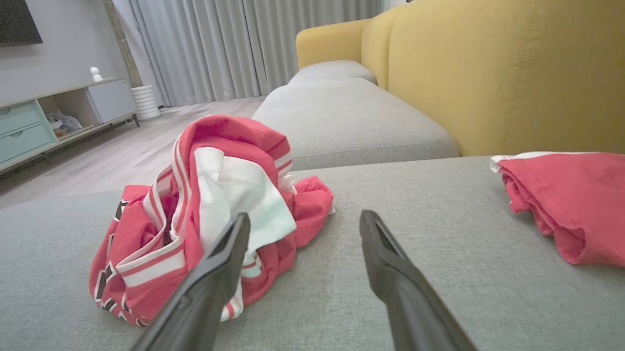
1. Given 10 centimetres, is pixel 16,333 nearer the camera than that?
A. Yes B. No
B
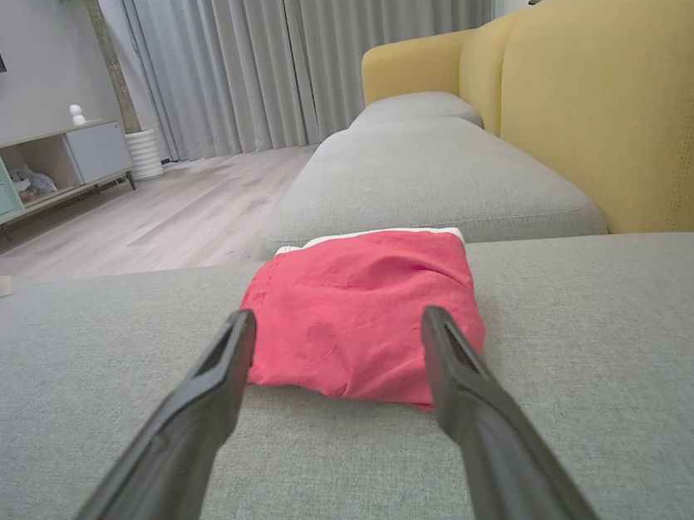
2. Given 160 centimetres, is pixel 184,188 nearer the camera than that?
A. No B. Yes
A
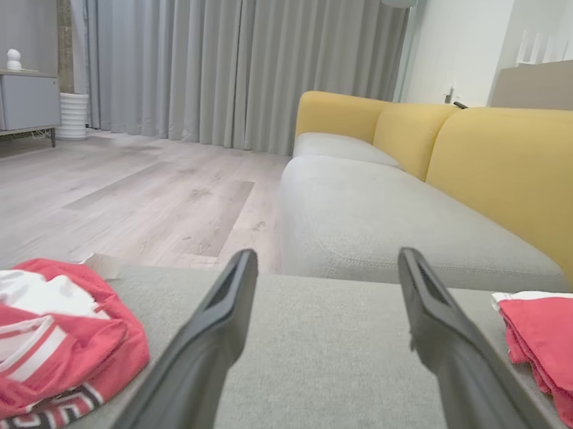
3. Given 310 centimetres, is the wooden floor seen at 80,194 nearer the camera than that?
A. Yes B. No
A
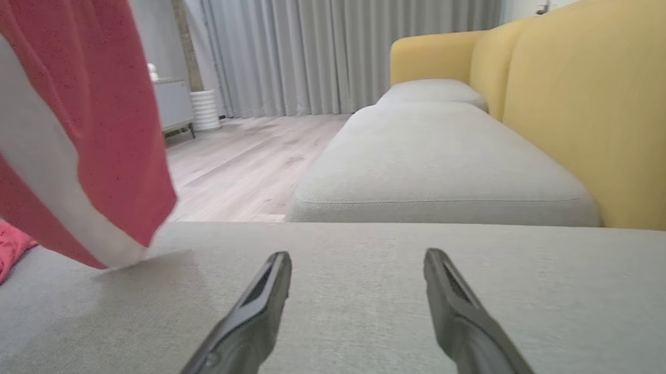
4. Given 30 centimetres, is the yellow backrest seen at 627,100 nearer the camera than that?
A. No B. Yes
A
